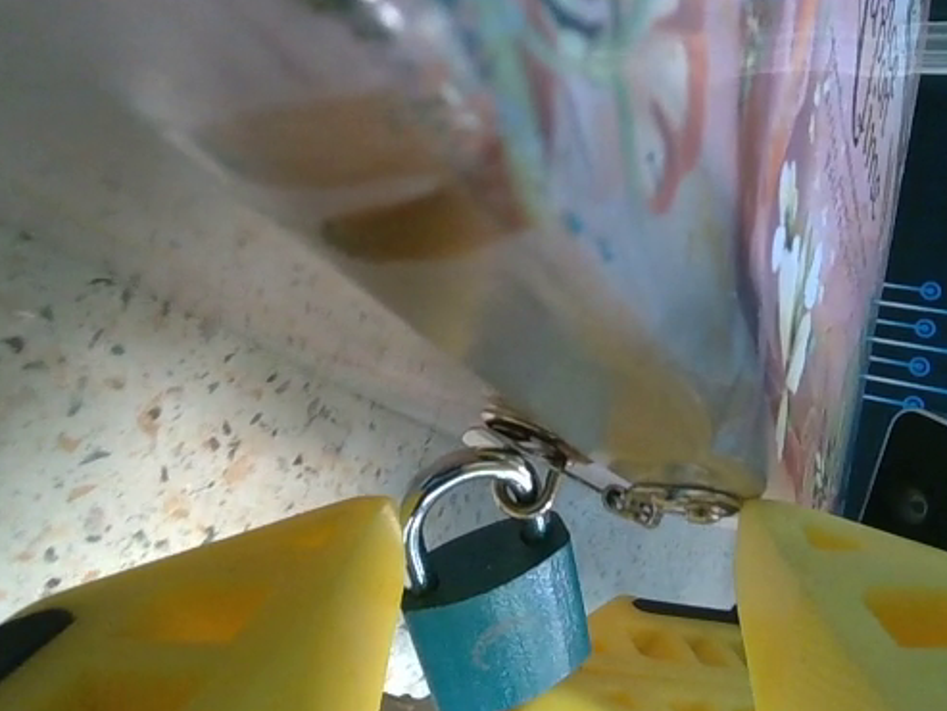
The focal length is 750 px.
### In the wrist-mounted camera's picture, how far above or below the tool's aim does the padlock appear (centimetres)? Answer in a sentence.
The padlock is 1.6 centimetres down.

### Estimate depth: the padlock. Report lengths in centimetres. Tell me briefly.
Looks like 10.1 centimetres.

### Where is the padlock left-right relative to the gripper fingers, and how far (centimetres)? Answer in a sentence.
It comes to 1.0 centimetres left.

